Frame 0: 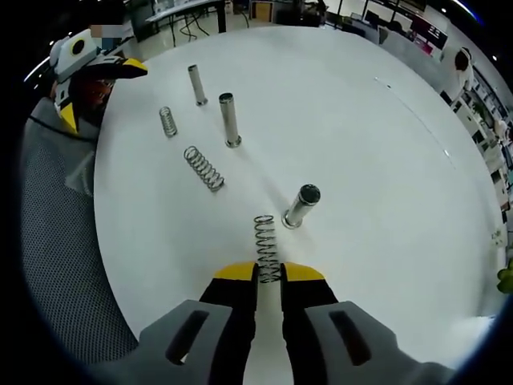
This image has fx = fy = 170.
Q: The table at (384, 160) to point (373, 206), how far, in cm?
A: 7.1 centimetres.
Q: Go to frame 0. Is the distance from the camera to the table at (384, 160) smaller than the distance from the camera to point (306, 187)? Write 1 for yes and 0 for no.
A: 0
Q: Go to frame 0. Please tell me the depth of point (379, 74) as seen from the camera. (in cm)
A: 30.4 centimetres.
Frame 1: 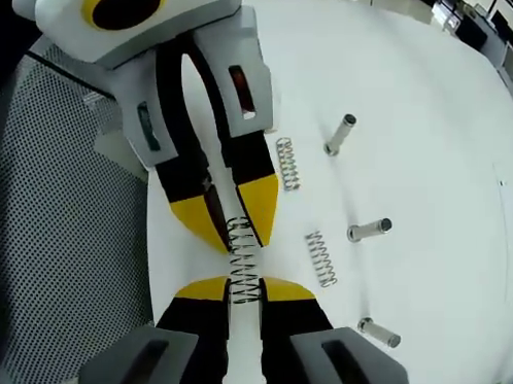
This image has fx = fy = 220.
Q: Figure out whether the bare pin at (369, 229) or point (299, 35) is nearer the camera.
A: The bare pin at (369, 229).
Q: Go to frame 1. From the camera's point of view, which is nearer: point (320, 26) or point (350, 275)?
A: Point (350, 275).
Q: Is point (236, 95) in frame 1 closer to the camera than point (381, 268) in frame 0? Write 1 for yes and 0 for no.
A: 1
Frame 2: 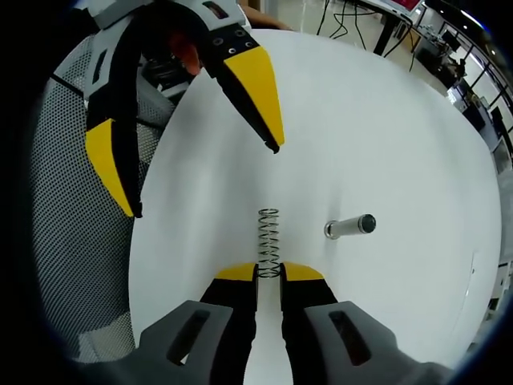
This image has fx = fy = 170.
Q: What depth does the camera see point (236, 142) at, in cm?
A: 16.6 centimetres.
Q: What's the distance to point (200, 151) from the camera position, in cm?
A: 16.3 centimetres.
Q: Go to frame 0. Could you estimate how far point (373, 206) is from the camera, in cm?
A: 14.6 centimetres.
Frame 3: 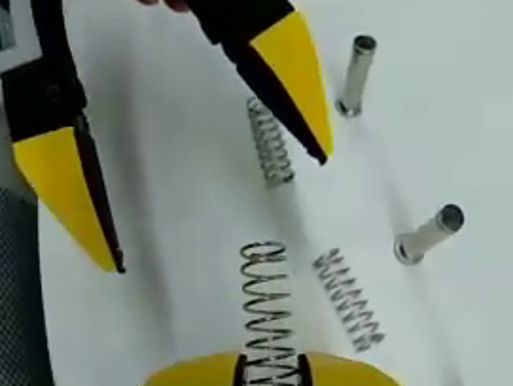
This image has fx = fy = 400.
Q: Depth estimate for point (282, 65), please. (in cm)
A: 12.0 centimetres.
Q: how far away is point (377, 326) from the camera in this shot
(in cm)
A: 18.7 centimetres.
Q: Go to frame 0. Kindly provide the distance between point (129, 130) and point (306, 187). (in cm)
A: 26.1 centimetres.
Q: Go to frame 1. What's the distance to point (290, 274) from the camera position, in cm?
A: 18.7 centimetres.
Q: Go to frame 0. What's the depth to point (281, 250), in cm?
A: 12.9 centimetres.
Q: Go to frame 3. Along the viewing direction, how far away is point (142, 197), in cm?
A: 21.8 centimetres.
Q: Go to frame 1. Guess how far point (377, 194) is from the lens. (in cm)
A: 20.9 centimetres.
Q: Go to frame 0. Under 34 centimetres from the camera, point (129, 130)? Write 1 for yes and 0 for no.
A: 1
